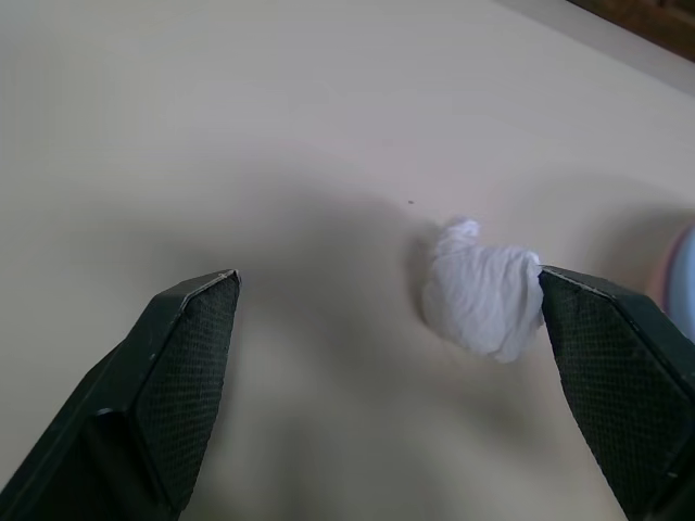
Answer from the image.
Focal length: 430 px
between pixel (275, 444) and pixel (336, 310) which is further from camera
Return JSON. -> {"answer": "pixel (336, 310)"}
Say the depth of pixel (439, 418). Give it in cm. Return JSON. -> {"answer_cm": 10.1}
Can you tell how far pixel (280, 282) is from the camera, in cm? Return JSON. -> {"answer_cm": 11.3}
Give me the range from the camera to pixel (578, 314). Give it in cm. Return JSON. -> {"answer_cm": 8.2}
I want to know how far pixel (331, 410) is from the camera. Give it in cm. Return JSON. -> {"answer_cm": 9.9}
What distance separates pixel (327, 342) from the camera, in cm? Return JSON. -> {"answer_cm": 10.7}
